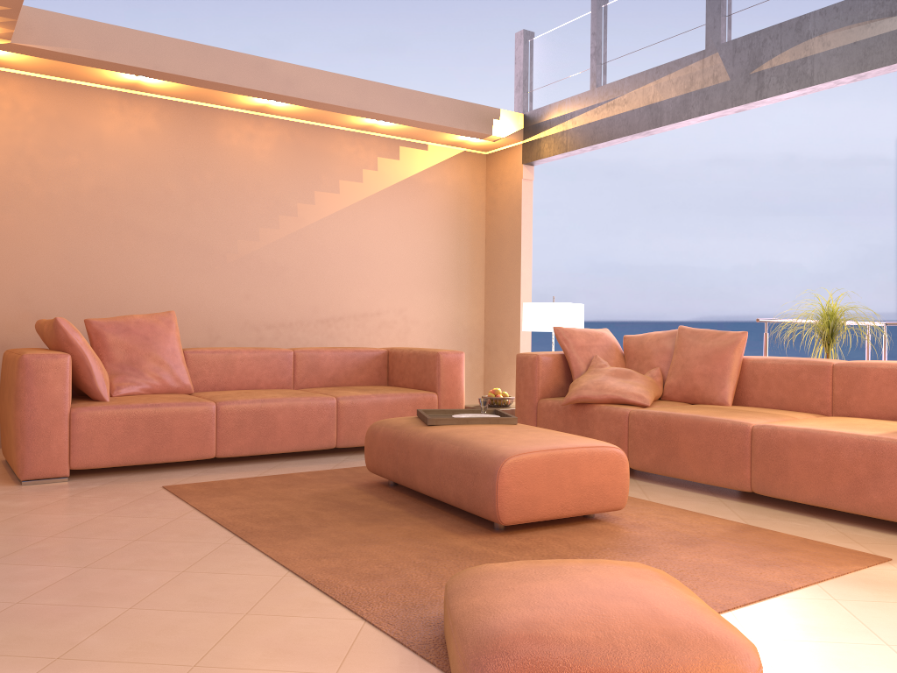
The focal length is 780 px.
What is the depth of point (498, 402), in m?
5.462
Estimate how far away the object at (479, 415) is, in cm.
385.8
